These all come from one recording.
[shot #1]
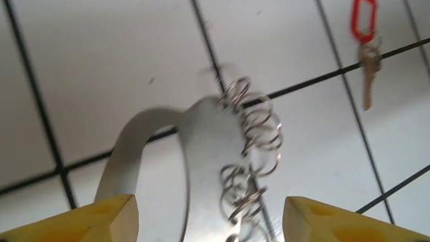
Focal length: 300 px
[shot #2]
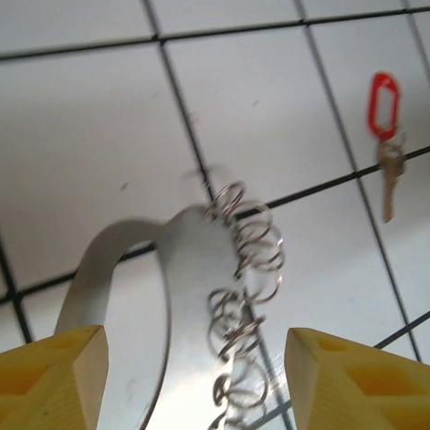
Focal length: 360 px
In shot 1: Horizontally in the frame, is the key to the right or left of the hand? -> Right
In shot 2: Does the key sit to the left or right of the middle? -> Right
